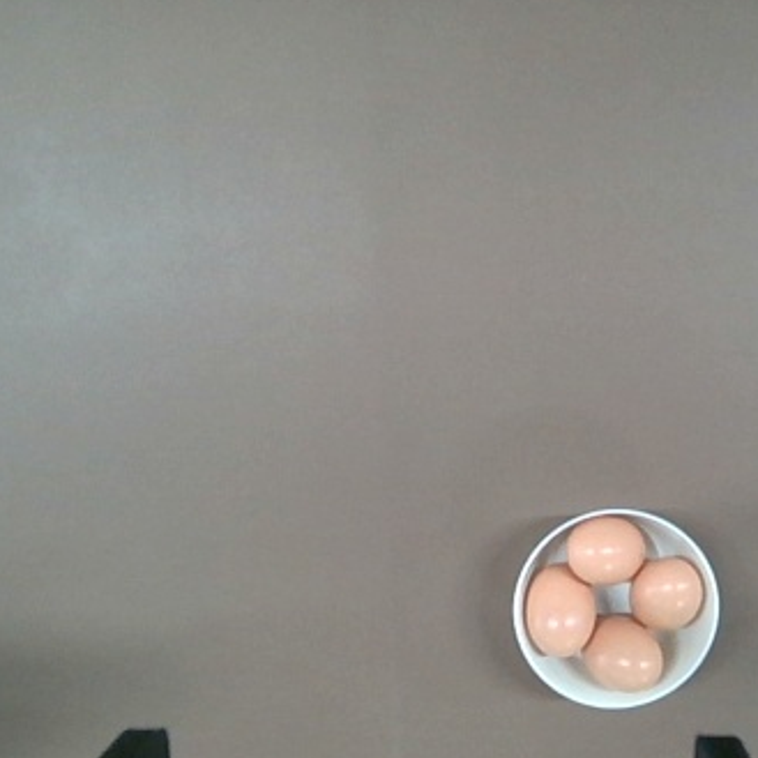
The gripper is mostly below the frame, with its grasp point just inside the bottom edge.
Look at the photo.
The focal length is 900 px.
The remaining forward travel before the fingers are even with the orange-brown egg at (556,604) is 34.2 cm.
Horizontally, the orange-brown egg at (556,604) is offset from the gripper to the right.
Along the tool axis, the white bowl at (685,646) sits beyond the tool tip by 35.4 cm.
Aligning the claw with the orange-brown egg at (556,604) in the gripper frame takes 4.7 cm right and 8.1 cm down.
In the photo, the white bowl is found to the right of the gripper.
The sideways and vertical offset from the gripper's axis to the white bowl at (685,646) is 12.5 cm right and 11.1 cm down.
